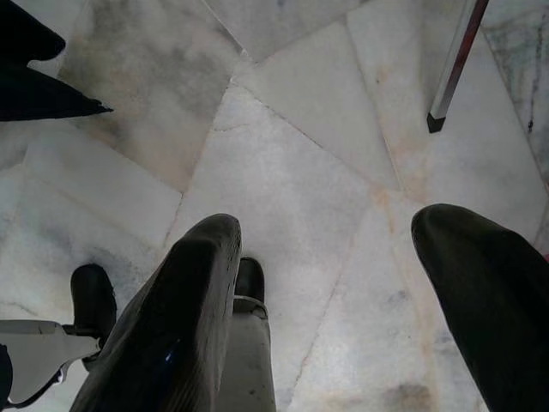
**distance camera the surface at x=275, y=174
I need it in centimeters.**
The camera is separated from the surface at x=275, y=174 by 62.5 centimeters.

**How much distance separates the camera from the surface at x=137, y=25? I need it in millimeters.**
Seen from the camera, the surface at x=137, y=25 lies at a depth of 630 millimeters.

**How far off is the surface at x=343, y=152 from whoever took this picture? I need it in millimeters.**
The range from the camera to the surface at x=343, y=152 is 623 millimeters.

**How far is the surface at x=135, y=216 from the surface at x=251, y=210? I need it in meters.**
The surface at x=135, y=216 and the surface at x=251, y=210 are 0.212 meters apart.

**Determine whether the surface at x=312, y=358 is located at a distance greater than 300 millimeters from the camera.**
Yes.

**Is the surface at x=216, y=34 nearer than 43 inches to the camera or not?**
Yes.

